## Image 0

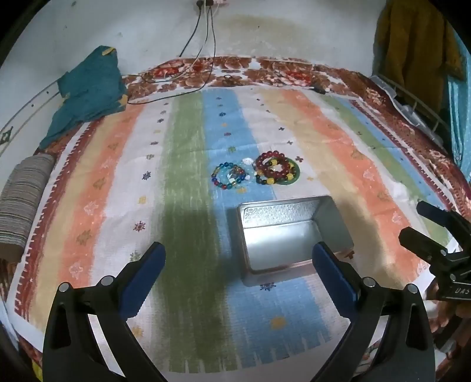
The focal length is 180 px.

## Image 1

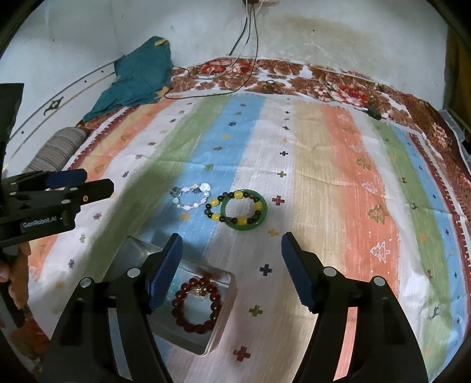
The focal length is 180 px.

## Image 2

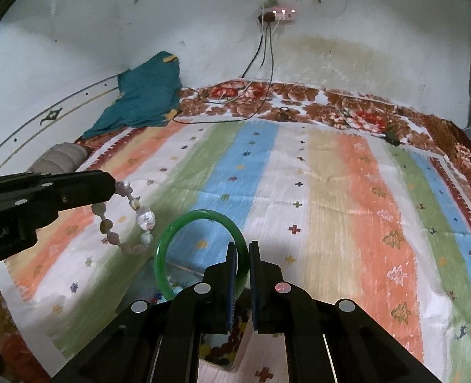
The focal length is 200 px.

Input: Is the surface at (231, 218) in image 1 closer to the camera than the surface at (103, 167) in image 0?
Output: yep
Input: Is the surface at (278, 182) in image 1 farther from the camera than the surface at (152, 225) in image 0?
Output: yep
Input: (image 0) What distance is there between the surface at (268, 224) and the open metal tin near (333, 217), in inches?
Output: roughly 3.9 inches
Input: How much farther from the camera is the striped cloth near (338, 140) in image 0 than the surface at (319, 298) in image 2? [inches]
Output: 8.5 inches
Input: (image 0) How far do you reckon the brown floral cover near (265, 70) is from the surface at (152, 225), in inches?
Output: roughly 34.1 inches
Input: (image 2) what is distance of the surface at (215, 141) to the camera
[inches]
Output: roughly 23.1 inches
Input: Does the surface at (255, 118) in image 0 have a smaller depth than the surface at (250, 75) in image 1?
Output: yep
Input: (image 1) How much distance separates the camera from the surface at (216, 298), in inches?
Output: roughly 7.6 inches
